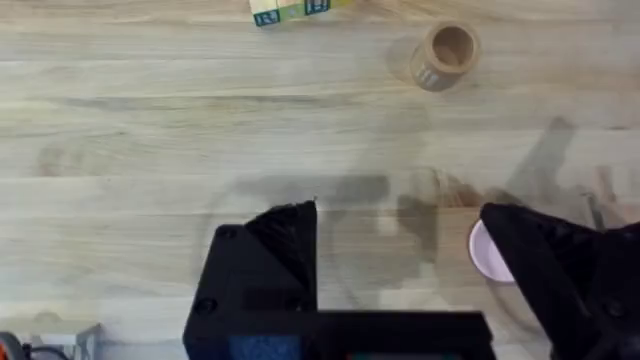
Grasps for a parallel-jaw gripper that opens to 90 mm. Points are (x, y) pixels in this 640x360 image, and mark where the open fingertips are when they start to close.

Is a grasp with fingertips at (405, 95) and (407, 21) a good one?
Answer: No

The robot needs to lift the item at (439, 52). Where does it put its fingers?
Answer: [[415, 37], [471, 81]]

